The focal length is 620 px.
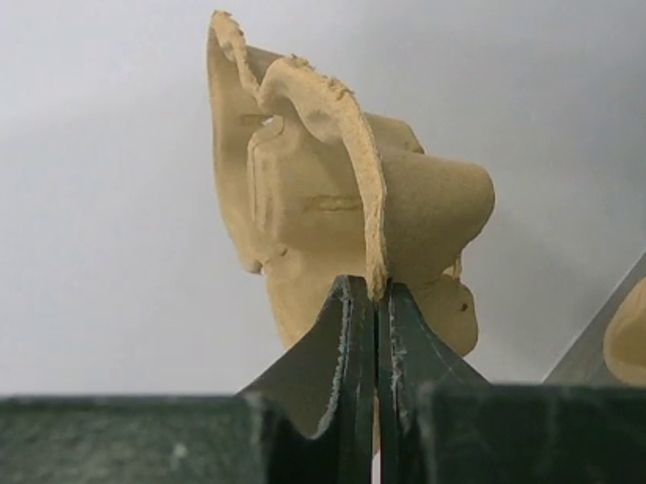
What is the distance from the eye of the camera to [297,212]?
195 mm

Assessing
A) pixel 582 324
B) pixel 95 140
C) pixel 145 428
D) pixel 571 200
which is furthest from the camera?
pixel 582 324

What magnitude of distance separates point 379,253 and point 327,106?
1.58 inches

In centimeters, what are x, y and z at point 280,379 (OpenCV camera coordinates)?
(-0.6, 1.9, 8.9)

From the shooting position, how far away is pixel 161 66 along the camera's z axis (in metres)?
0.454

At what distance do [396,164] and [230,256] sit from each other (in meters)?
0.379

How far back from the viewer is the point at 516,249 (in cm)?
57.7

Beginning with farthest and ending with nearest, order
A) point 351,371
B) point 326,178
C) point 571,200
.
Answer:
point 571,200 → point 326,178 → point 351,371

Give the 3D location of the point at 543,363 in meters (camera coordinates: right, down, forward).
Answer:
(0.234, 0.130, 0.641)

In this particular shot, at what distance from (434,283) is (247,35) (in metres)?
0.347

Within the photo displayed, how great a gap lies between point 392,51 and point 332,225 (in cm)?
32.5

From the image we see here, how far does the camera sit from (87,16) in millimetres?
434

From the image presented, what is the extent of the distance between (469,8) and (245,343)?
1.109 ft

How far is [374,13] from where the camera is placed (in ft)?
1.528

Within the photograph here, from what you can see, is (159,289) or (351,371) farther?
(159,289)

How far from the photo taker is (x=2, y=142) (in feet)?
1.489

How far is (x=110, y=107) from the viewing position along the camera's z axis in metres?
0.458

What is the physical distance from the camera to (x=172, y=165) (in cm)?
48.2

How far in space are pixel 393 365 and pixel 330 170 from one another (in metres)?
0.102

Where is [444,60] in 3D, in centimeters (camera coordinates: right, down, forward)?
(9.9, -14.8, 49.1)

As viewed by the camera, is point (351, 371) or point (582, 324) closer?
point (351, 371)

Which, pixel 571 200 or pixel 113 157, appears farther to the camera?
pixel 571 200

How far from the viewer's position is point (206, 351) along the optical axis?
547mm
